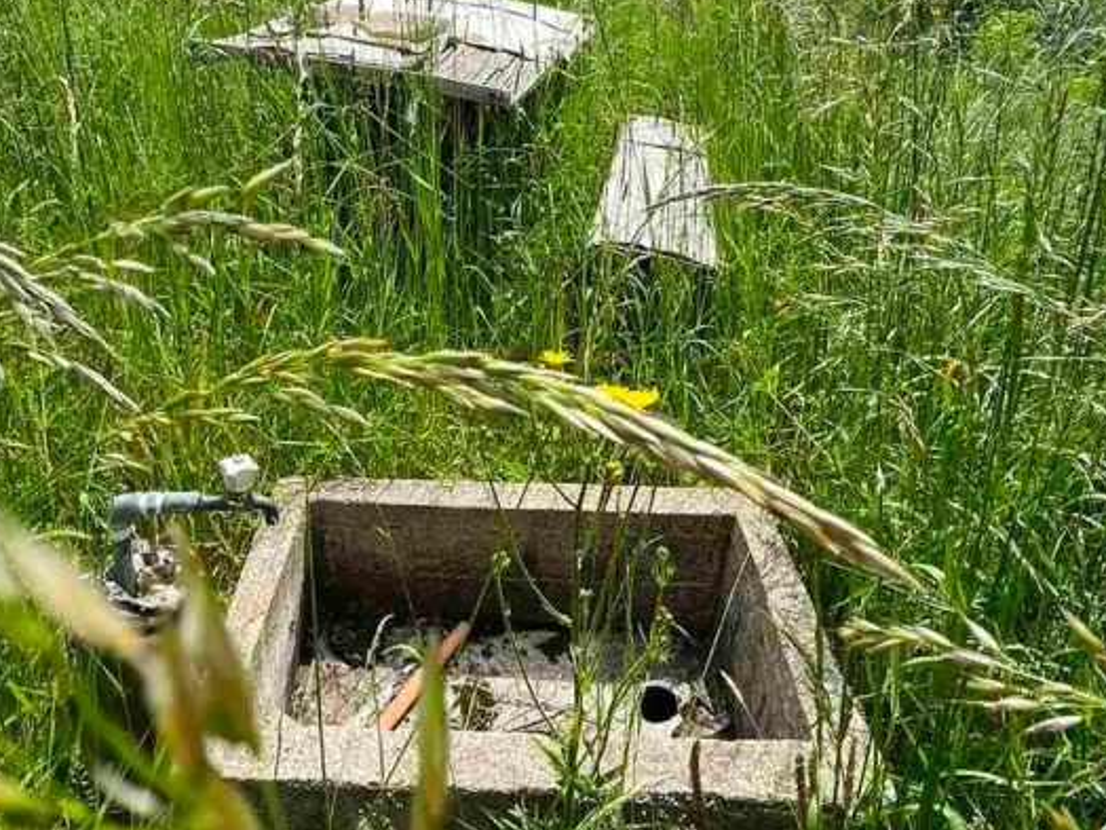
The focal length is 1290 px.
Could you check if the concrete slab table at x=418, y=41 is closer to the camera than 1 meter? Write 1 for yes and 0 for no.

0

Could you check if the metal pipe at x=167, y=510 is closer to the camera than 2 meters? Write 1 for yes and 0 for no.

1

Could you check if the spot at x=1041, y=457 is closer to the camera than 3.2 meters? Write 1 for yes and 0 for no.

1

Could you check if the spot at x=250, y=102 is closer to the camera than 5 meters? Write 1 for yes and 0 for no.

1

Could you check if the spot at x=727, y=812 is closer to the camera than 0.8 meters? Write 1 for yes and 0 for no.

0

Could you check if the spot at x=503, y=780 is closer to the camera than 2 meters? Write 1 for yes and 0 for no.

1

